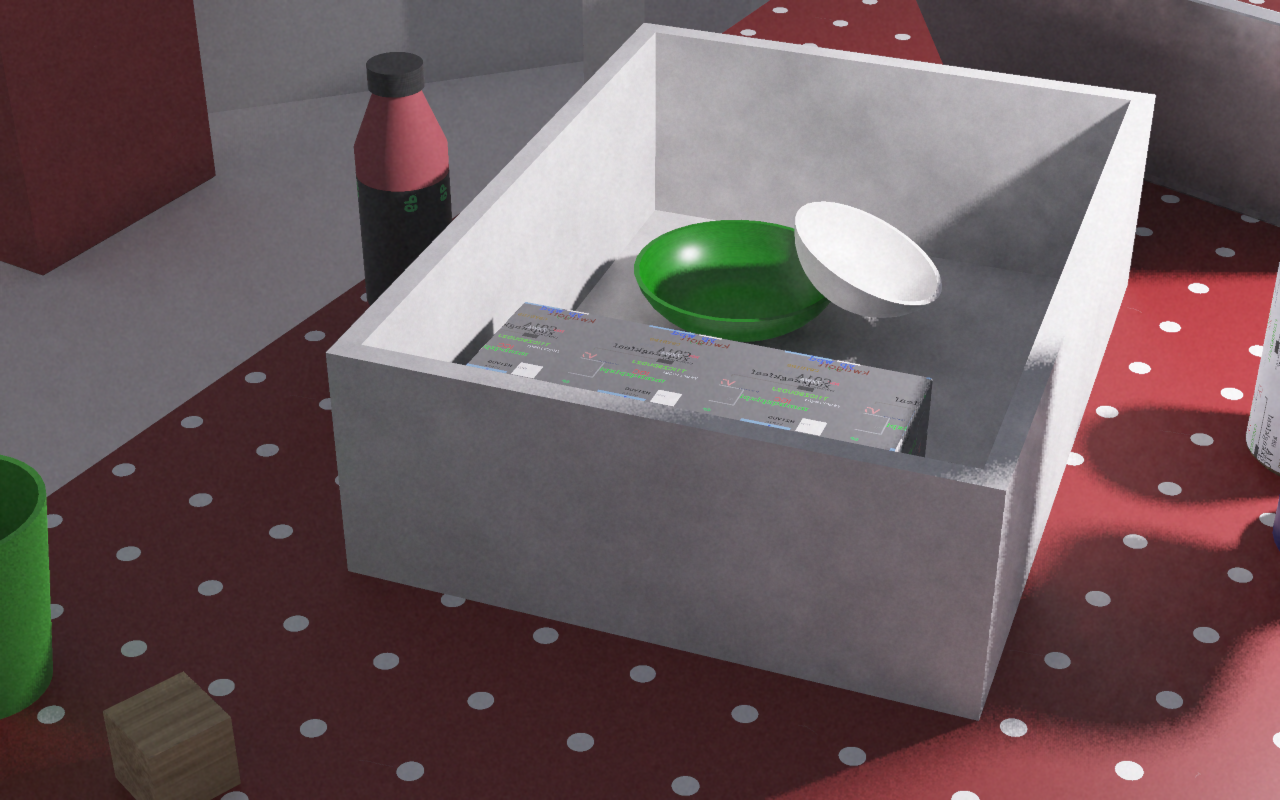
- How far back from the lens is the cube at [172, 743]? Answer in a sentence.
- Relative to the camera, the cube at [172, 743] sits at a depth of 78.8 cm.
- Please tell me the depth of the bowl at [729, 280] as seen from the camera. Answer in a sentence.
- In this image, the depth of the bowl at [729, 280] is roughly 115.7 cm.
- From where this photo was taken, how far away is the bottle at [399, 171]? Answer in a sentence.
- In this image, the depth of the bottle at [399, 171] is roughly 106.0 cm.
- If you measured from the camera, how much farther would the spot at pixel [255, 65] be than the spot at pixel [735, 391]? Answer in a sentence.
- The distance from the camera to the spot at pixel [255, 65] exceeds that to the spot at pixel [735, 391] by 247.1 cm.
